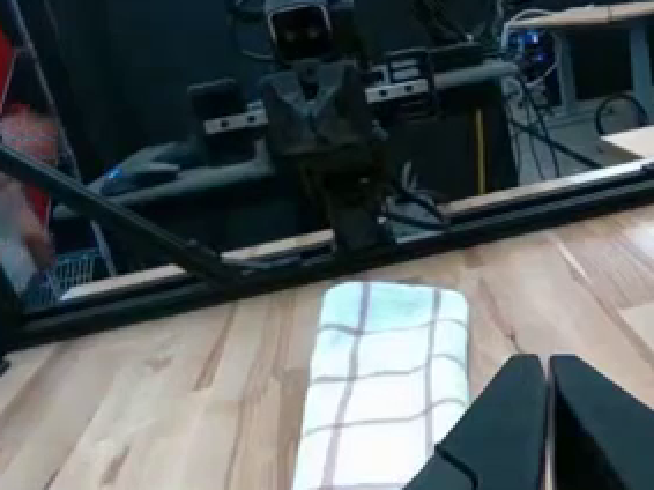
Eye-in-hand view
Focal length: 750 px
**Question:** Now determine: pixel (287, 488) or pixel (167, 440), which is farther from the camera?
**Answer:** pixel (167, 440)

**Question:** Need to know the nearer one: pixel (565, 313) or pixel (132, 112).
**Answer:** pixel (565, 313)

**Question:** Which is nearer to the camera, would you say: pixel (149, 79) or pixel (253, 417)?
**Answer:** pixel (253, 417)

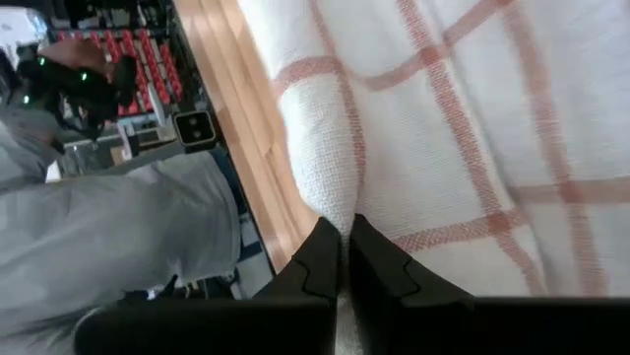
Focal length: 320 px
**Question:** Now determine: pixel (211, 110) or pixel (294, 279), which is farther from the camera?
**Answer:** pixel (211, 110)

**Question:** Need to know the nearer one: pixel (321, 222) or pixel (216, 120).
**Answer:** pixel (321, 222)

**Question:** Which is nearer to the camera, would you say: pixel (270, 186) or pixel (280, 286)?
**Answer:** pixel (280, 286)

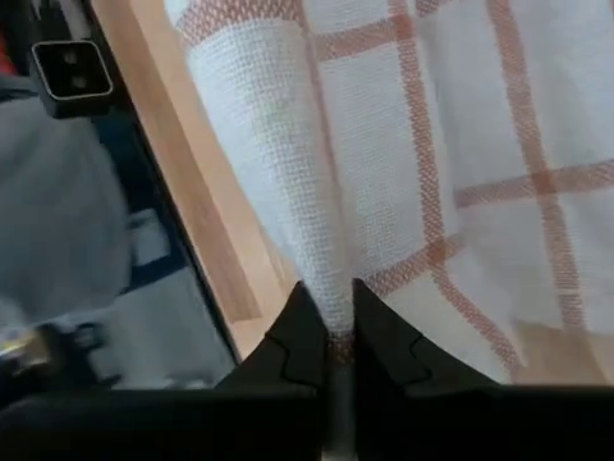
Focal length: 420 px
**Question:** Now determine: pixel (394, 372) or pixel (320, 215), which is farther from the camera?
**Answer:** pixel (320, 215)

**Question:** Need to know the nearer one: pixel (278, 91) or pixel (275, 284).
**Answer:** pixel (278, 91)

**Question:** Which is nearer to the camera, would you say: pixel (340, 407) or pixel (237, 300)?
**Answer:** pixel (340, 407)

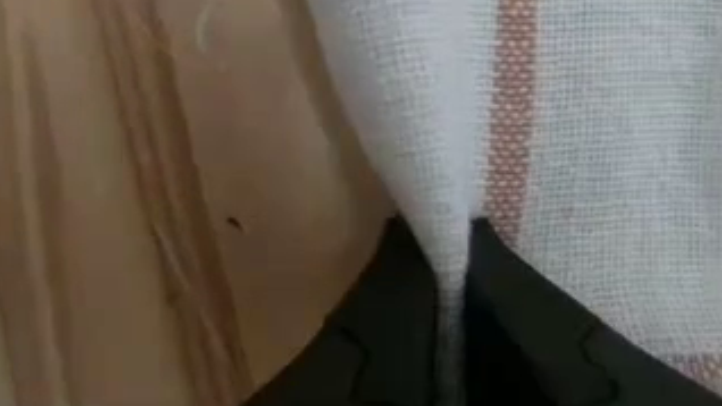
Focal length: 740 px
**Question:** Now determine: pixel (396, 348) or pixel (162, 255), which is farther from the camera?
**Answer:** pixel (162, 255)

